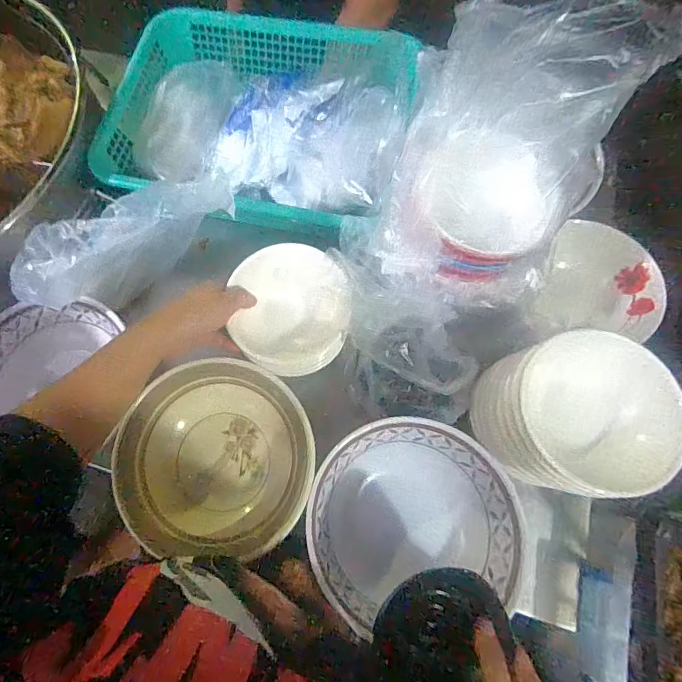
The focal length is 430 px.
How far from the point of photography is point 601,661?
421mm

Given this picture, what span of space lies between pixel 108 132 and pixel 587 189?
22.93 inches

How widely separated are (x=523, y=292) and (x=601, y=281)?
15.3 centimetres

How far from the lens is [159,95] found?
0.529 meters

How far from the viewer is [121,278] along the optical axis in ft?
1.506

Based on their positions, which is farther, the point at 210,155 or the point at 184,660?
the point at 210,155

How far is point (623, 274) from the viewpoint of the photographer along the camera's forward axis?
0.502 m

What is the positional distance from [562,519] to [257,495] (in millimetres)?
321

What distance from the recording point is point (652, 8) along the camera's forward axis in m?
0.292

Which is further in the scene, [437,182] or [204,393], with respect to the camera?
[204,393]

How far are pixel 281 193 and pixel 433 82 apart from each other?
227 millimetres

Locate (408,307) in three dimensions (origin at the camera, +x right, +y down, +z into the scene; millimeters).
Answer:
(63, -34, 431)

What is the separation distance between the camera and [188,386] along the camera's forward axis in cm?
45.7

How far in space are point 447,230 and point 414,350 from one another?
11.8 centimetres

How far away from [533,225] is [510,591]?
1.060ft

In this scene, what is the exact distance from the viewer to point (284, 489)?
45.4cm

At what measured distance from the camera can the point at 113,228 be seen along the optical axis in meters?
0.409

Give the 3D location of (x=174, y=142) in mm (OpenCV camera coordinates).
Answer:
(-218, -259, 521)

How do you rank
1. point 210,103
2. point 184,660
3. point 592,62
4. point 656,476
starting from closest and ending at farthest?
point 184,660
point 592,62
point 656,476
point 210,103

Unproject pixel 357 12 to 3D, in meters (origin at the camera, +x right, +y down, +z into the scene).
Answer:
(0.025, -0.550, 0.698)

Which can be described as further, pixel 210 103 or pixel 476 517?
pixel 210 103

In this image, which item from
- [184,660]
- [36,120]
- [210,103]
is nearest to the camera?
[184,660]

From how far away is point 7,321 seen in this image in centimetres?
44.5
